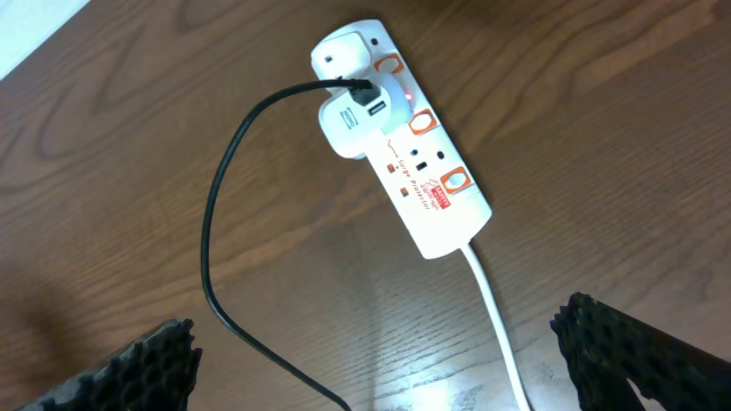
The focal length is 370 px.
Operator: left/right distance from the fingertips to the white adaptor at <386, 130>
Measure in cm.
Robot: right by 1.7
Operator: Question for the scene: gripper goes 10 cm ahead in its facing direction — is the white adaptor at <386, 130> still beyond it?
Robot: Yes
Operator: Give the vertical distance between the gripper's pointing direction and the white adaptor at <386, 130> in the hand-mounted camera view. Measure in cm.
Robot: up by 0.6
